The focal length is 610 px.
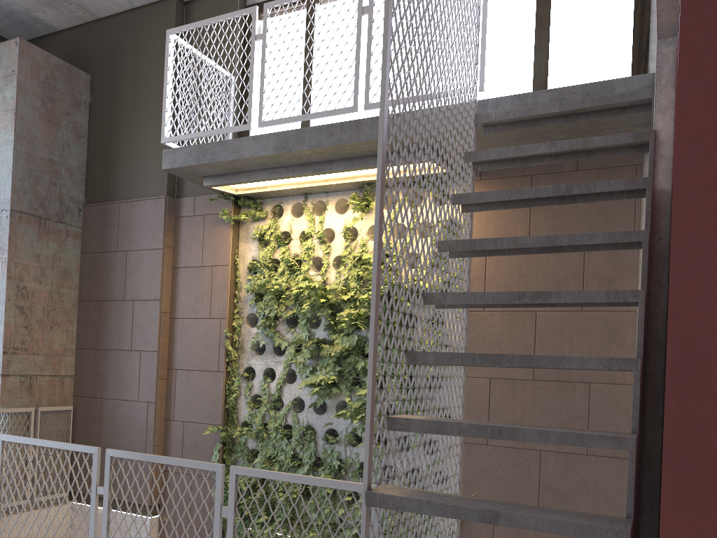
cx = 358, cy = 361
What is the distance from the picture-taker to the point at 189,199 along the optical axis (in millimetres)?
6023

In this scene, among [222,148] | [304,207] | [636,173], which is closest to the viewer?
[636,173]

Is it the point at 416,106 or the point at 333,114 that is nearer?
the point at 333,114

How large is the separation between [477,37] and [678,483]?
10.6ft

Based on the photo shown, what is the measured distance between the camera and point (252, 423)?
5.61 m

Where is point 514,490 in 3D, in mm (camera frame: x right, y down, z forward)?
(1144, 939, 4489)

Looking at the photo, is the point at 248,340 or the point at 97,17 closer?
the point at 248,340

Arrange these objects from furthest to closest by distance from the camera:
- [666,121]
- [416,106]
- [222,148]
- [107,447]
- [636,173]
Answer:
[107,447] > [416,106] > [222,148] > [636,173] > [666,121]

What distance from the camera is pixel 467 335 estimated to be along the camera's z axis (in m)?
3.70

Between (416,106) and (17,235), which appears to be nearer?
(416,106)

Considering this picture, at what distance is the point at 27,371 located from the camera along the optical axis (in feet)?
19.7

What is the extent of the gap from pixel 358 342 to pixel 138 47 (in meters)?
3.90

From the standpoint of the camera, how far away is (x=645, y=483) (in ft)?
10.0

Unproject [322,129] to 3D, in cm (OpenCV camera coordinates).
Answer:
(-26, -165, 437)

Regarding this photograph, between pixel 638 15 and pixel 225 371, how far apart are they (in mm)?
4375

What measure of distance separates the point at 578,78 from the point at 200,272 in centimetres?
366

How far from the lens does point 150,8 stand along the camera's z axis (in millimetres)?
6189

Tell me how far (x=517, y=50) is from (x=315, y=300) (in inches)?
99.7

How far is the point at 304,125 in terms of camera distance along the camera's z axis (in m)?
5.61

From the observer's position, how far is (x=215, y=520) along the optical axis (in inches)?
124

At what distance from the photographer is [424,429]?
102 inches

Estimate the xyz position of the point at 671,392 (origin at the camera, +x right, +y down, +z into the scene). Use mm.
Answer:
(680, 67, 1332)

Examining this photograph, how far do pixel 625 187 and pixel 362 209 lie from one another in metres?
2.75
